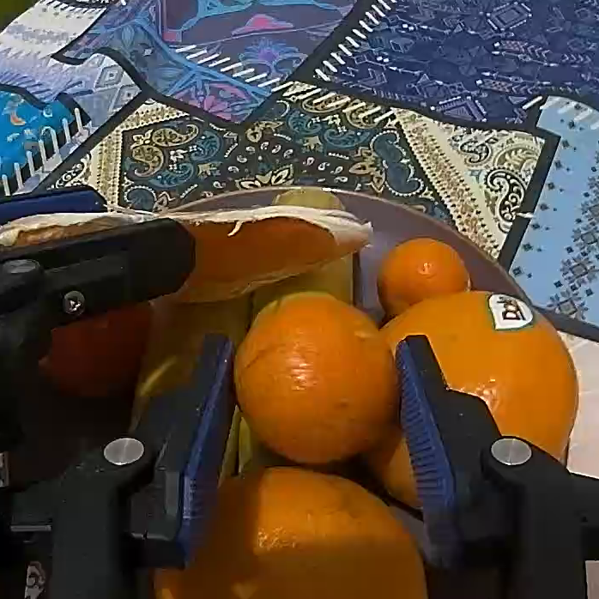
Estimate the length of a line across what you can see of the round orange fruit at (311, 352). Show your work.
True span ≈ 4.2 cm
Endpoints: (303, 291), (327, 464)
Apparent span = √((327 - 303)² + (464 - 291)²) = 175 px
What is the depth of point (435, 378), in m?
0.10
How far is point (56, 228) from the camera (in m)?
0.11
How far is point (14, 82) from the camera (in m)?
0.35
